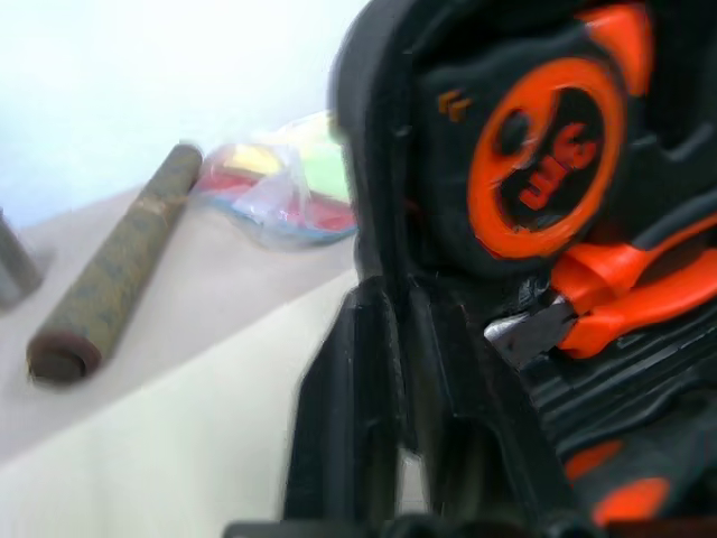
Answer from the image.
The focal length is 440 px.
From the camera, how far is the surface at x=53, y=266 in mm?
=> roughly 370 mm
How far off is the tape measure seen at x=537, y=167 from whoever took this picture in mm?
=> roughly 91 mm
I'd like the distance from the camera to the surface at x=454, y=121. Use mm.
=> roughly 76 mm
Say whether the surface at x=490, y=275 sits closer to the lens than the surface at x=62, y=358 does.
=> yep
Which is farther away in this picture, the surface at x=379, y=105 or the surface at x=643, y=356?
=> the surface at x=643, y=356
The tape measure seen at x=537, y=167 is how far from the surface at x=175, y=311 in mm?
=> roughly 256 mm
i need the depth for the surface at x=175, y=311
Use mm.
=> roughly 288 mm
